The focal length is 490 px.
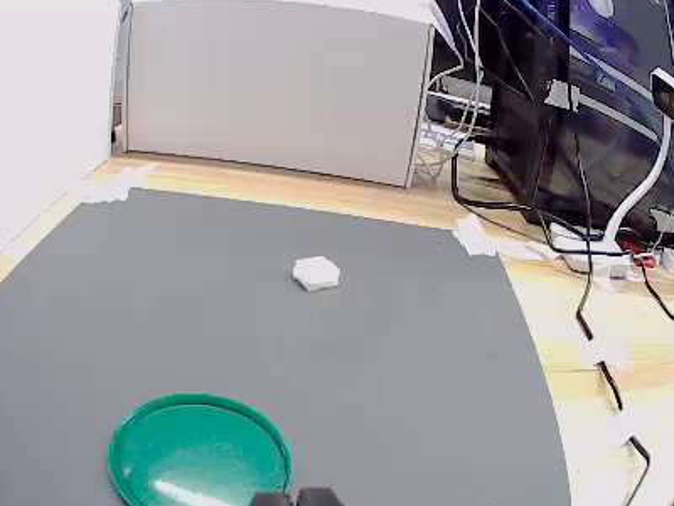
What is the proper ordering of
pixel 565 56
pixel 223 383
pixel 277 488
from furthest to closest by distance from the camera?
pixel 565 56
pixel 223 383
pixel 277 488

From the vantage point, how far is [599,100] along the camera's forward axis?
1.439 ft

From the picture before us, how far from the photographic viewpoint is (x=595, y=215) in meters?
0.510

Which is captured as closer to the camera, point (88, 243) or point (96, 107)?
point (88, 243)

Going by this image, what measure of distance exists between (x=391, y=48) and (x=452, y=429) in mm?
374

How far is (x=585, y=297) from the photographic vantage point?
36.1 cm

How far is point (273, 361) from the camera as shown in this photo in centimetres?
26.6

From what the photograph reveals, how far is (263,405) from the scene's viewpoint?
23.6cm

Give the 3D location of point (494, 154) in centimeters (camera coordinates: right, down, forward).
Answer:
(23.6, -14.2, 64.9)

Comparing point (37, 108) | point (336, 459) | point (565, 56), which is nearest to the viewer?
point (336, 459)

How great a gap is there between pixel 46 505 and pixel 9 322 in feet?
0.493

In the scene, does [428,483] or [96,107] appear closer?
[428,483]

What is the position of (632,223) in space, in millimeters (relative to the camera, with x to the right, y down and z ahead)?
(433, -37, 516)

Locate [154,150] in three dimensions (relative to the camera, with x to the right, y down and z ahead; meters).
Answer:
(-0.213, -0.121, 0.524)

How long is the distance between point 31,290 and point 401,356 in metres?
0.258

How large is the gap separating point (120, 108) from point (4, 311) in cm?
37.1

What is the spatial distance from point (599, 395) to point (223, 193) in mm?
395

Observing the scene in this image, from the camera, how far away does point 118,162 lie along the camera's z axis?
50.0 cm

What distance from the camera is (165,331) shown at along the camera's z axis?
0.273 meters

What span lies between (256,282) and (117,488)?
193 mm

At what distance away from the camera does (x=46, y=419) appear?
0.189 m

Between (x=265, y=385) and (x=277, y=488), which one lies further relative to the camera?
(x=265, y=385)

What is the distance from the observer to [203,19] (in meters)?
0.438
